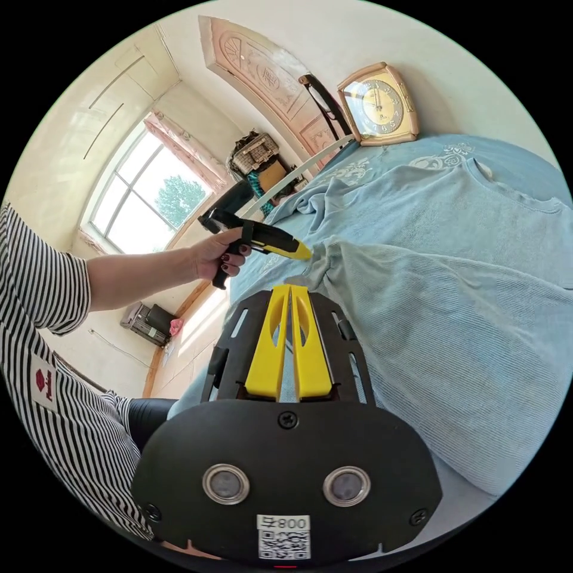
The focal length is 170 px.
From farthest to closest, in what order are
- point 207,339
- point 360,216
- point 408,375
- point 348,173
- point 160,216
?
point 160,216, point 207,339, point 348,173, point 360,216, point 408,375

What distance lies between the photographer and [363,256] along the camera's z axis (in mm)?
230

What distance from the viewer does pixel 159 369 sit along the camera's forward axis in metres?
2.509

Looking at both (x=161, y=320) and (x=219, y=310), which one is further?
(x=161, y=320)

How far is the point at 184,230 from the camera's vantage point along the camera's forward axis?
2642 millimetres

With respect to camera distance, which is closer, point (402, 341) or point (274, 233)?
point (402, 341)

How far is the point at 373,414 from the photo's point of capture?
44 mm

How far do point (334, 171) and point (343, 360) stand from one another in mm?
825

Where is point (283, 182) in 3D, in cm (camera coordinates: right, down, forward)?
(-1.1, -51.7, 70.8)

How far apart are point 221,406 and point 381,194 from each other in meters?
0.436

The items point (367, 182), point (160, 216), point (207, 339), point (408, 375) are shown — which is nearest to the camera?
point (408, 375)

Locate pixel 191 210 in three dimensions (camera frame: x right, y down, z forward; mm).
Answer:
(-1775, -1474, 2626)

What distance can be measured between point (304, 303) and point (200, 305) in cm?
303.8

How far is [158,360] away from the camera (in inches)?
108.19

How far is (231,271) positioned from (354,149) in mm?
945

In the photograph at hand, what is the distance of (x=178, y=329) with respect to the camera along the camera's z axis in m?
2.833

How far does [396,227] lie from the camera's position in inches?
9.20

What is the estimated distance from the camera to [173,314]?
129.91 inches

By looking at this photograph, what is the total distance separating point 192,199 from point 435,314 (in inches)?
135.37

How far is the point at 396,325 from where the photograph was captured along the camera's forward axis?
6.19 inches

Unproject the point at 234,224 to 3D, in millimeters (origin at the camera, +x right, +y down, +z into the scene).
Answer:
(-79, -101, 238)

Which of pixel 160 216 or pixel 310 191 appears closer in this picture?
pixel 310 191

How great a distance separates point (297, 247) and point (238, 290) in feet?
0.919
